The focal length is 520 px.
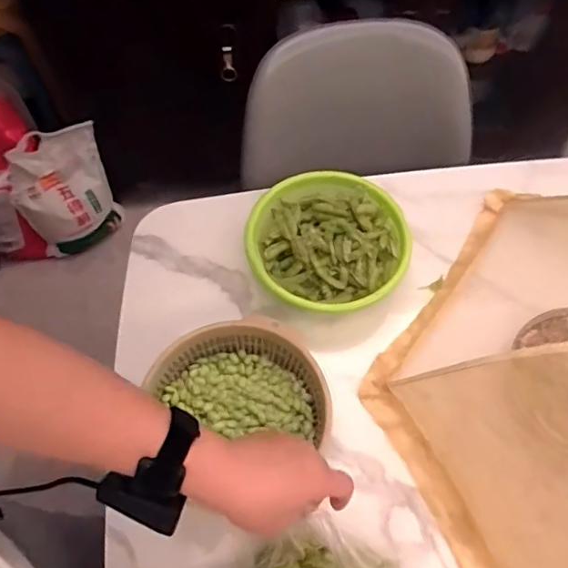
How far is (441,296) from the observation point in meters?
0.70

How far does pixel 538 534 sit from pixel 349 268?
0.36 m

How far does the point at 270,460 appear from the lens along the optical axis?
0.42m

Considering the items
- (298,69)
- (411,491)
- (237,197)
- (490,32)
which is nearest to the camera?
(411,491)

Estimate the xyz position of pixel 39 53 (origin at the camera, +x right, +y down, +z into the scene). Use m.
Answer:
(-0.692, -0.653, 1.485)

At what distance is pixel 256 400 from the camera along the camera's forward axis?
1.985ft

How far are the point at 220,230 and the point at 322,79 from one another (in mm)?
346

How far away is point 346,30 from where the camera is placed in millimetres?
852

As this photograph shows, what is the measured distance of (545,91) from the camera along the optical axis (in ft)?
5.11

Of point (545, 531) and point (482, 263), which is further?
point (482, 263)

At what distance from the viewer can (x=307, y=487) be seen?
0.43 metres

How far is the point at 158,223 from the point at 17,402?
18.32 inches

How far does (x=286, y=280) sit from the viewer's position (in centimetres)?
70.4

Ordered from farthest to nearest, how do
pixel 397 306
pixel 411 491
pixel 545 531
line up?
pixel 397 306, pixel 411 491, pixel 545 531

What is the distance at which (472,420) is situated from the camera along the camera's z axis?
55.4cm

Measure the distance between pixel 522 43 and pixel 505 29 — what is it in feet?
0.22

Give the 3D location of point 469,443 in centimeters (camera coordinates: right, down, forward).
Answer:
(19.8, 17.1, 55.9)

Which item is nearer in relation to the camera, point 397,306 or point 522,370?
point 522,370

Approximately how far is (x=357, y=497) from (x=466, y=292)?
0.30 metres

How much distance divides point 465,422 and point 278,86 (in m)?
0.65

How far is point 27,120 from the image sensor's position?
5.096 feet

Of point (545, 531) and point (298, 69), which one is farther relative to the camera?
point (298, 69)

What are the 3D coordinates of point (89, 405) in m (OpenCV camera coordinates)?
(-0.140, 0.088, 0.373)
